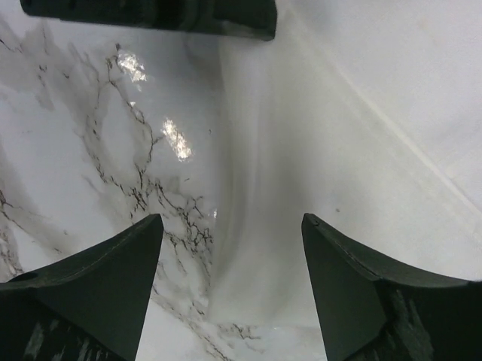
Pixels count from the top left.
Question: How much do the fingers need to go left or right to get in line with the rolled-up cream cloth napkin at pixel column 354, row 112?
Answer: 6.5 centimetres right

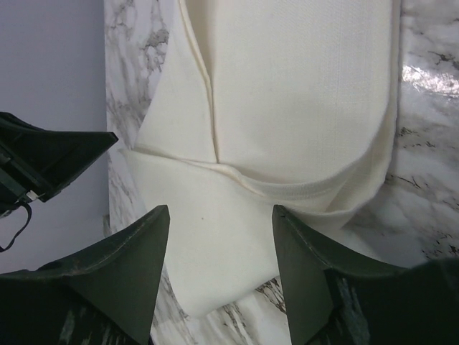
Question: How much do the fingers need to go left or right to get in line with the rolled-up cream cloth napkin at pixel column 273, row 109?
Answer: 3.3 centimetres right

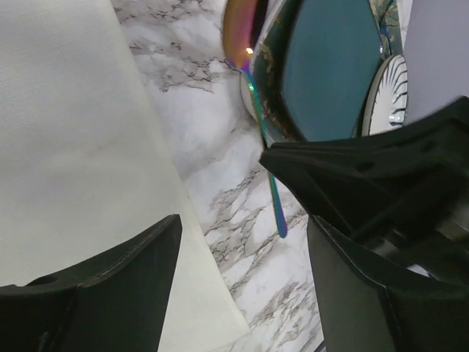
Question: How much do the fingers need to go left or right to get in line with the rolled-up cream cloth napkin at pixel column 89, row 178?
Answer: 9.2 centimetres left

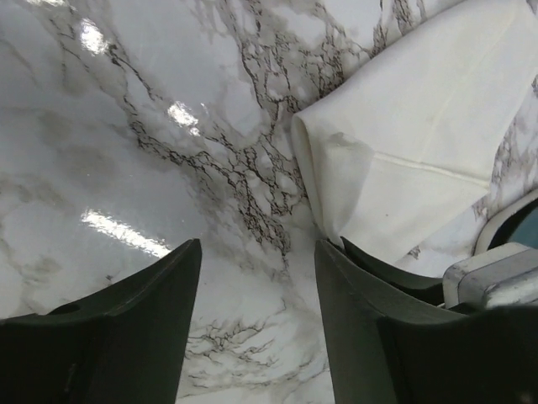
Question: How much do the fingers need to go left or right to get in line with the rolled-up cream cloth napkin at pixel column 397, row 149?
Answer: 11.9 centimetres right

